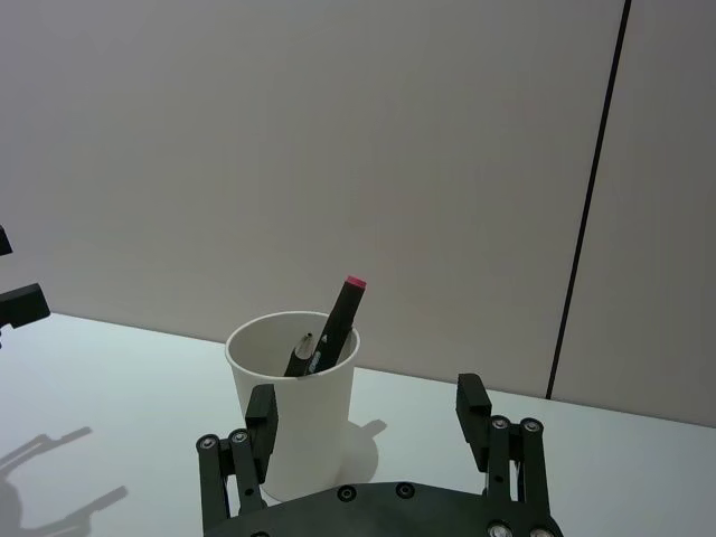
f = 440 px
depth to the point at (279,252) (centimetres): 44
further back: the point at (26,328) or the point at (245,396): point at (26,328)
camera range to the point at (559,206) (centimetres): 35
camera-to-point at (132,102) distance (centimetres): 42
camera-to-point at (67,350) distance (centimetres): 48
the point at (527,389) z distance from camera (centimetres): 42
